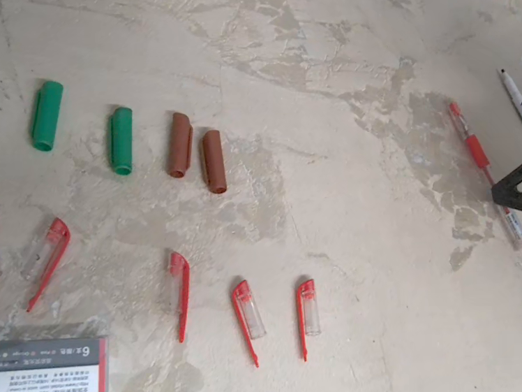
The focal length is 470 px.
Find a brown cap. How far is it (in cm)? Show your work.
Pixel: (179, 140)
Endpoints: (178, 178), (183, 113)
Span in pixels = sqrt((183 - 178)^2 + (178 - 113)^2) = 65 px
Actual span ≈ 4.5 cm
Distance from the camera = focal length * actual span / span in pixels = 470 * 4.5 / 65 = 32.5 cm
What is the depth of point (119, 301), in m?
0.272
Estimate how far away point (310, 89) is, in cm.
38.9
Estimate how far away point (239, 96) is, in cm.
35.8
